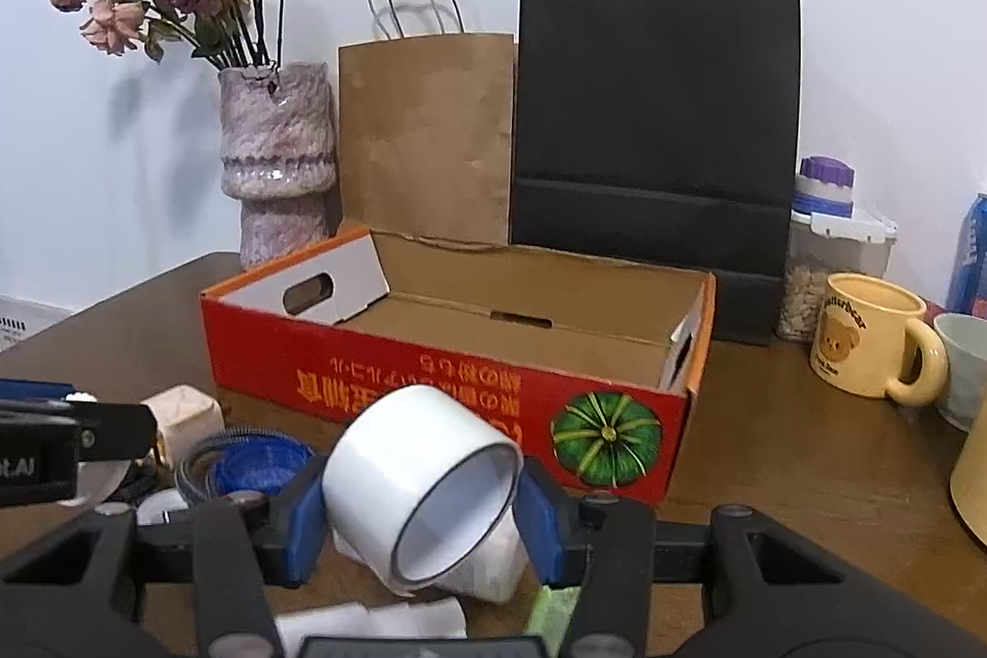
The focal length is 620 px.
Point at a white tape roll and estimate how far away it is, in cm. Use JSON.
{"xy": [420, 480], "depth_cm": 11.4}
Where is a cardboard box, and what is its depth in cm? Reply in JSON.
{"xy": [585, 354], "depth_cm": 49.2}
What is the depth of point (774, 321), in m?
0.491
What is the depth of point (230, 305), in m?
0.402
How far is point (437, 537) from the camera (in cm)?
13.7
